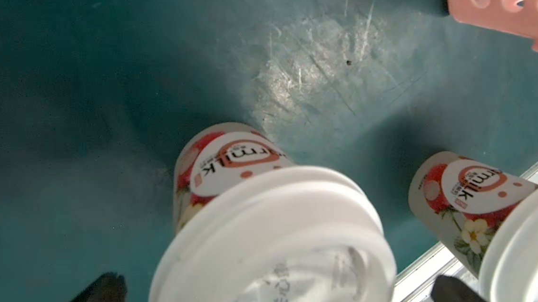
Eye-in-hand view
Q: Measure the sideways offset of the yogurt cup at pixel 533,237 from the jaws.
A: right 11.0 cm
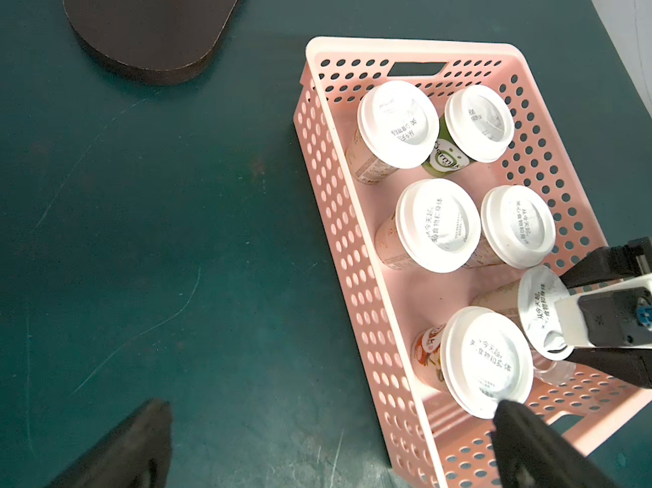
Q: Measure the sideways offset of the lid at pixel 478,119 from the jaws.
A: right 13.6 cm
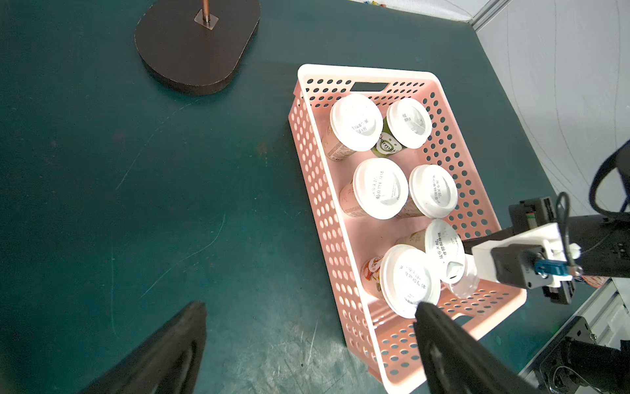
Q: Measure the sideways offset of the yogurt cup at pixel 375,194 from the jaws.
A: right 7.5 cm
